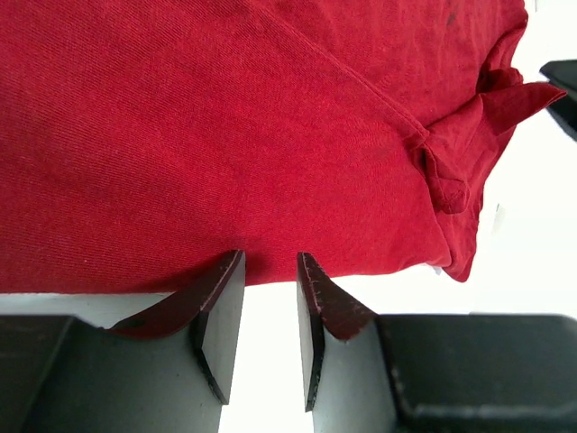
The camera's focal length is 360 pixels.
<question>If you measured from the camera, would pixel 433,77 or pixel 245,343 be closer?</question>
<answer>Pixel 245,343 is closer to the camera.</answer>
<question>Can you tell how far pixel 311,141 is from the camera (cm)?</question>
<answer>17.0 cm.</answer>
<question>Tell me how far into the scene pixel 228,120 sits, measured from the camera. Report lengths in cm.</question>
<answer>Estimated at 13.0 cm.</answer>
<question>State how much farther from the camera pixel 506,290 is than pixel 52,159. Report lengths in cm.</question>
<answer>Something like 61.6 cm.</answer>
<question>Tell me how far into the scene pixel 49,324 sits, measured from the camera. Report lengths in cm.</question>
<answer>I'd say 4.2 cm.</answer>
<question>Roughly how far is pixel 506,290 from pixel 49,324 in the actual scene (cm)?</question>
<answer>Close to 82.7 cm.</answer>
